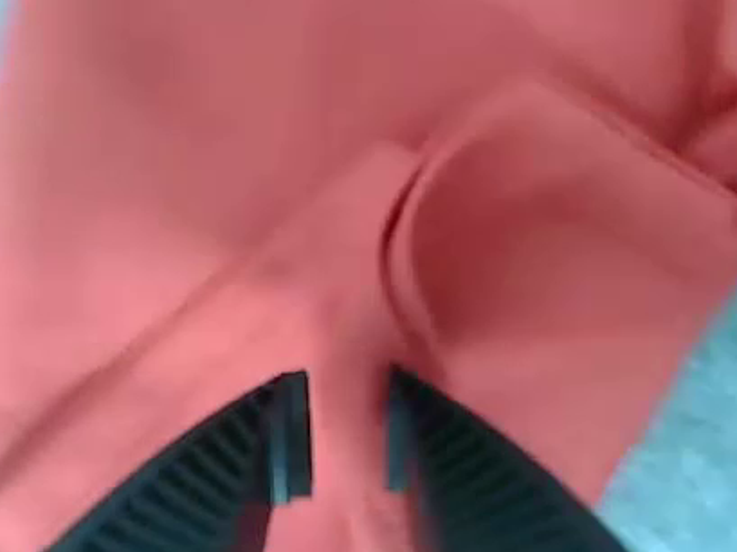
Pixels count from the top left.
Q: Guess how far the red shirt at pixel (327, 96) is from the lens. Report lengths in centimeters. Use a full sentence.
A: Measured from the camera, the red shirt at pixel (327, 96) is 13.3 cm away.
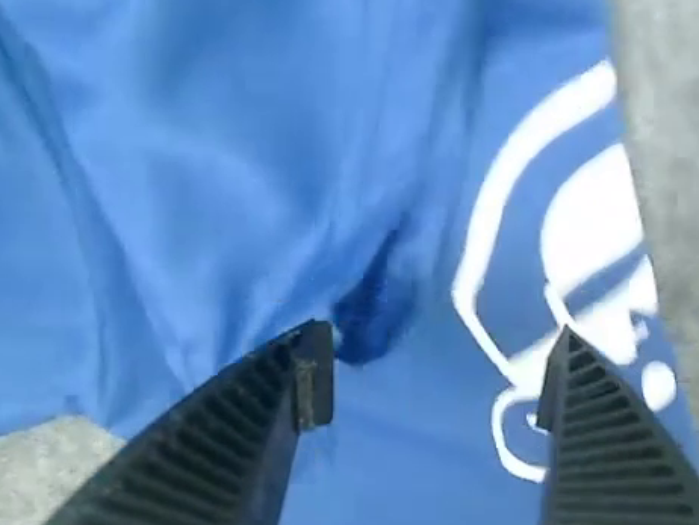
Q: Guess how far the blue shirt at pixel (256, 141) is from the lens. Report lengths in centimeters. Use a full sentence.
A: Measured from the camera, the blue shirt at pixel (256, 141) is 15.2 cm away.
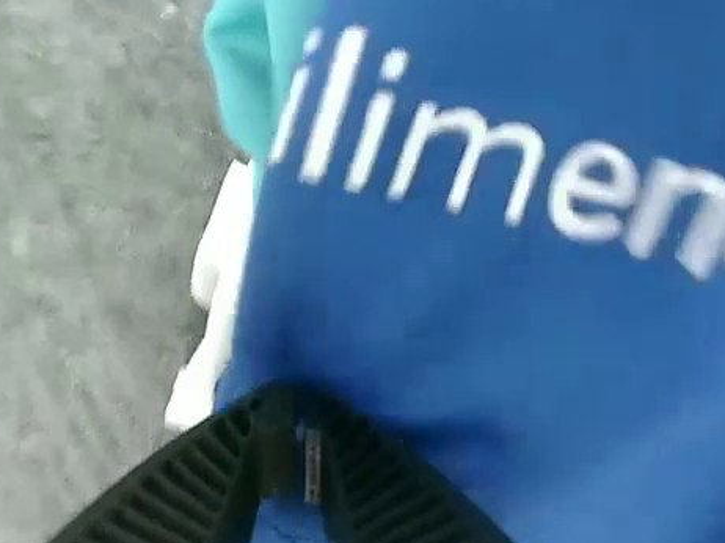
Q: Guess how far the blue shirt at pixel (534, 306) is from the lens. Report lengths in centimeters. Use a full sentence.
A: Measured from the camera, the blue shirt at pixel (534, 306) is 11.2 cm away.
